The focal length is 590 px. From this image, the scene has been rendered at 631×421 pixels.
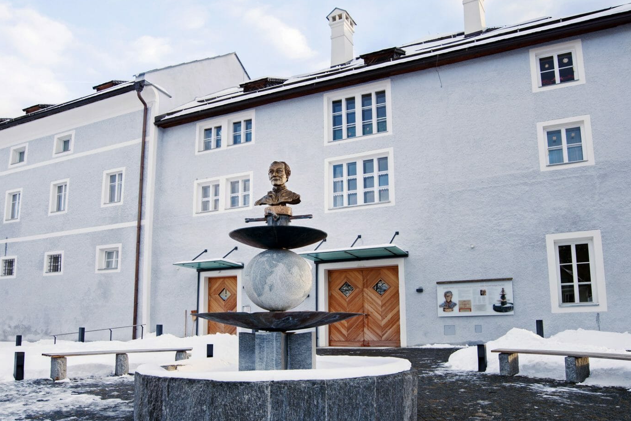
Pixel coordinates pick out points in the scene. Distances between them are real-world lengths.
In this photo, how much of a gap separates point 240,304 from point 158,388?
13699mm

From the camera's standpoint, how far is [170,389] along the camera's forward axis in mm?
4663

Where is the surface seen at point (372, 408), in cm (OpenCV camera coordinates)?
(46, 160, 478)

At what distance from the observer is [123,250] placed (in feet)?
66.4

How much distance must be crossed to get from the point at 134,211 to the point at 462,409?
52.5 feet

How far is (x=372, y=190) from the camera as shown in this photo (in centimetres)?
1702

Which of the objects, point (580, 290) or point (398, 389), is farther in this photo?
point (580, 290)

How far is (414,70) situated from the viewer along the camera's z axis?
17.0m

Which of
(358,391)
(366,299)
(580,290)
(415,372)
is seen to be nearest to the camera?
(358,391)

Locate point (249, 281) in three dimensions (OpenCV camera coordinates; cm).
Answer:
(-73, 79, 647)

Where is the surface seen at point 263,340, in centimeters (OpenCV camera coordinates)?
(-54, 136, 615)

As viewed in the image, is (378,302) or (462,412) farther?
(378,302)

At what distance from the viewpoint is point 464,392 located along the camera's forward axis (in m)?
7.74

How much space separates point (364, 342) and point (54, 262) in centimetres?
1273

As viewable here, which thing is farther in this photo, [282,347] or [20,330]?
[20,330]

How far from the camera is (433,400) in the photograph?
7232 millimetres

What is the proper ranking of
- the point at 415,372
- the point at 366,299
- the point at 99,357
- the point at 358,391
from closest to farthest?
the point at 358,391 < the point at 415,372 < the point at 99,357 < the point at 366,299

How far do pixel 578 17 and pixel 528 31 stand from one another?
1.40 meters

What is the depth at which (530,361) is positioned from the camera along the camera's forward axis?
32.2ft

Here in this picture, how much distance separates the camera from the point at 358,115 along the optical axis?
1778cm

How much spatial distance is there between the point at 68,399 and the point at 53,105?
1939cm

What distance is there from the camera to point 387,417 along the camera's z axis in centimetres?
491

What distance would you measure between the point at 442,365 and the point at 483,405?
4.27 m
